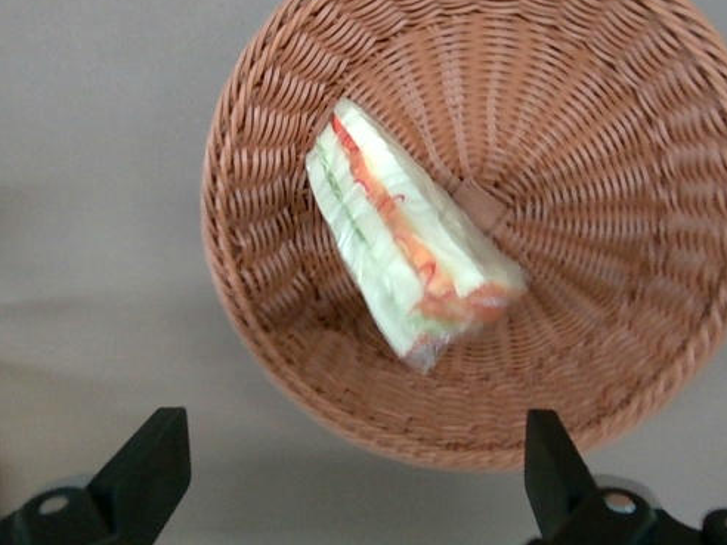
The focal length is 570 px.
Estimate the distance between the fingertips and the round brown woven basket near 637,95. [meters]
0.243 meters
